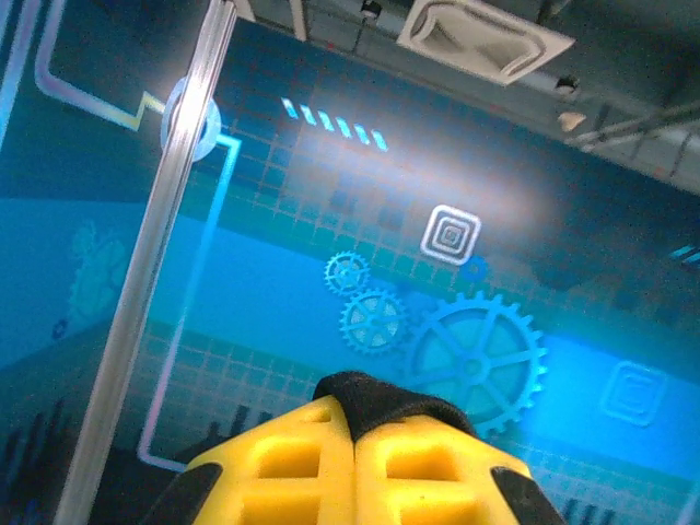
The point at (294,475) has a depth from the camera of 2.8 inches.
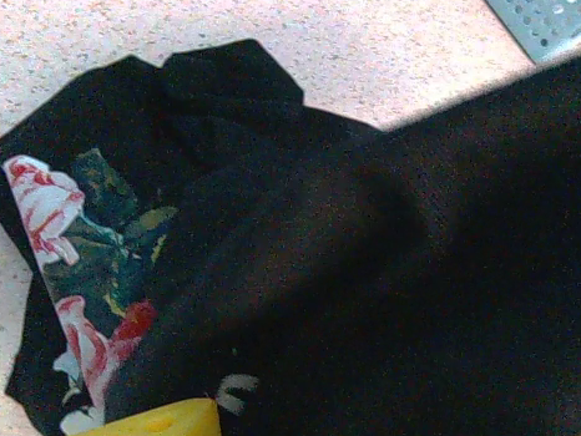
The point at (478,61) has a depth from the camera of 18.8 inches.
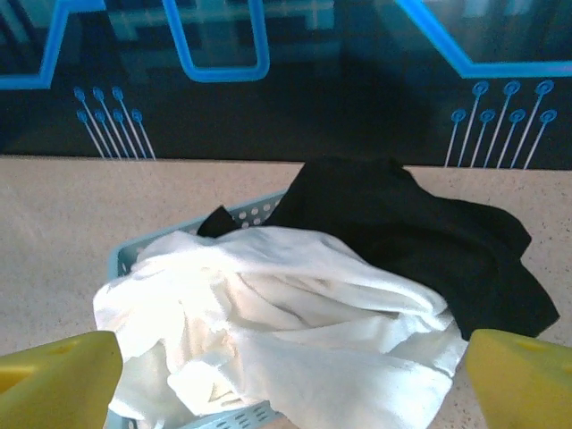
The point at (329,270) has a depth from the camera of 9.3 inches.
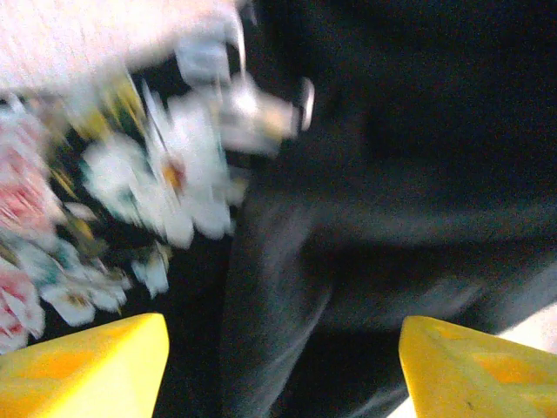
The point at (102,49) has a depth from the camera of 13.1 inches.
